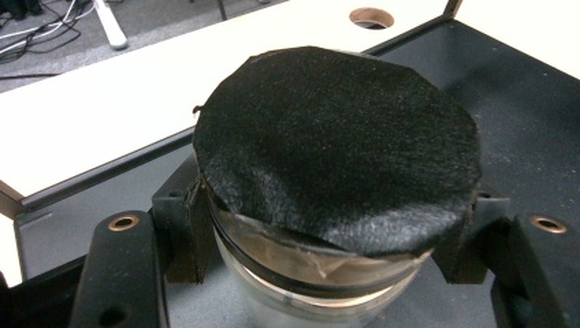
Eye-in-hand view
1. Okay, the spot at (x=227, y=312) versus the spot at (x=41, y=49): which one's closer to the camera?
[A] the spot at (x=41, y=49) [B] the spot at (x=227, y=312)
B
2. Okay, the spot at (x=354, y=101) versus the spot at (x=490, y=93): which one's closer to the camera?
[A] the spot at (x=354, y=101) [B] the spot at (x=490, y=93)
A
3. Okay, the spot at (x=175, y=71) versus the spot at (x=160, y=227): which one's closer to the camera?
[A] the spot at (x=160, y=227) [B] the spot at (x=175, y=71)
A
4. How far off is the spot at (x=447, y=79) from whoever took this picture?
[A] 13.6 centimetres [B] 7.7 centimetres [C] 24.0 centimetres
C
